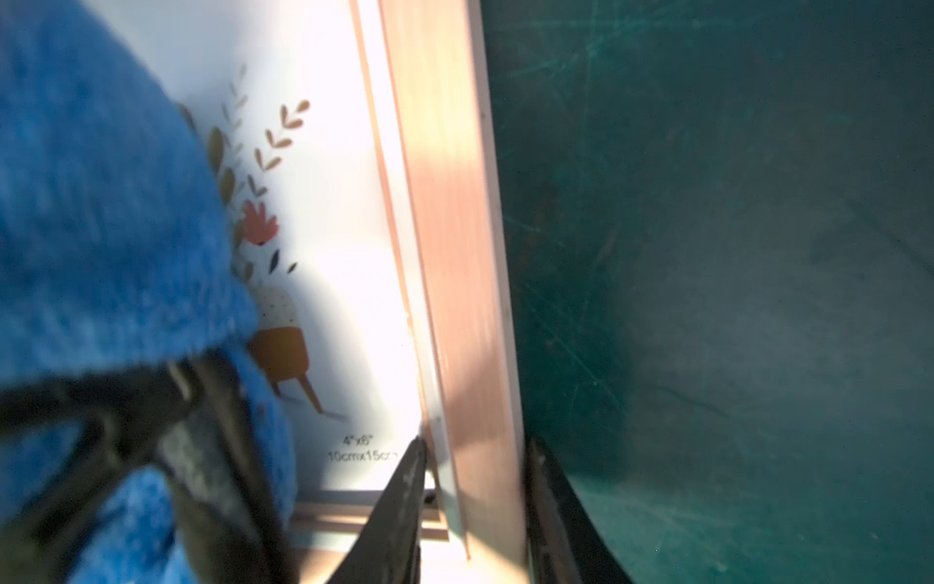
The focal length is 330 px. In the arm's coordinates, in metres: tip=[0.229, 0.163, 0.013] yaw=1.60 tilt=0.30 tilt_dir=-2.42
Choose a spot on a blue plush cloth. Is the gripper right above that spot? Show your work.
Blue plush cloth: pixel (121, 290)
Where the gripper would land: (465, 476)
Gap right in the image ≈ -0.051 m
Gap up in the image ≈ 0.059 m
Image right, in the arm's axes = (cos(yaw), sin(yaw)) = (cos(1.60), sin(1.60)) = (-0.029, 1.000)
Image up, in the arm's axes = (-sin(yaw), cos(yaw)) = (-1.000, -0.029)
Move = gap right × image right + gap up × image up = -0.051 × (-0.029, 1.000) + 0.059 × (-1.000, -0.029) = (-0.058, -0.053) m
New position = tip + move = (0.229, 0.163) + (-0.058, -0.053) = (0.171, 0.110) m
Length of the move = √((-0.058)² + (-0.053)²) = 0.079 m
Lined up (within 0.02 m)? 0.079 ≥ 0.02, so no
